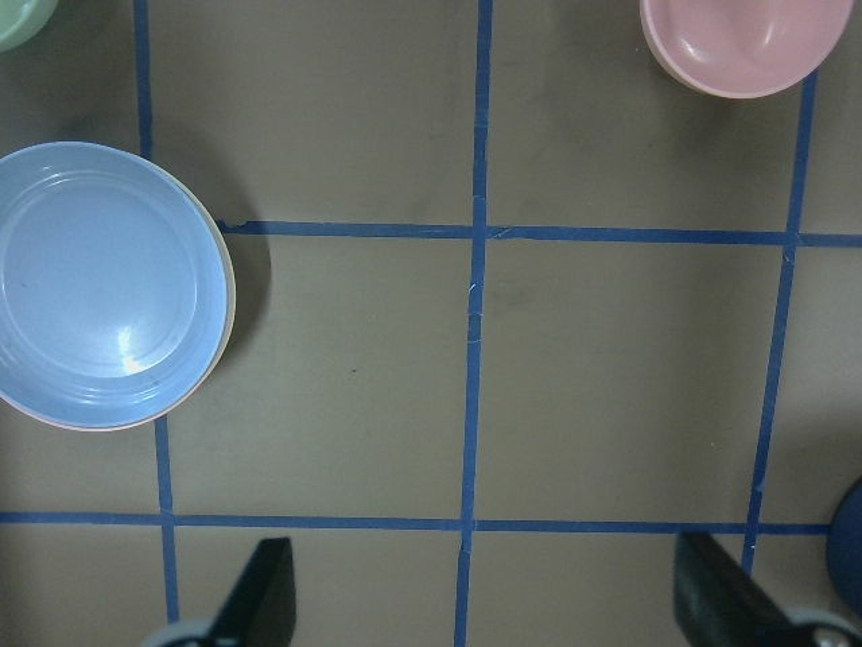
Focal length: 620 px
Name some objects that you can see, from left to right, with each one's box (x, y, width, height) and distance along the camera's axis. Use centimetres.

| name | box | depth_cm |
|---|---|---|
| light blue plate | [0, 143, 234, 287] | 46.9 |
| pink bowl | [640, 0, 214, 98] | 43.9 |

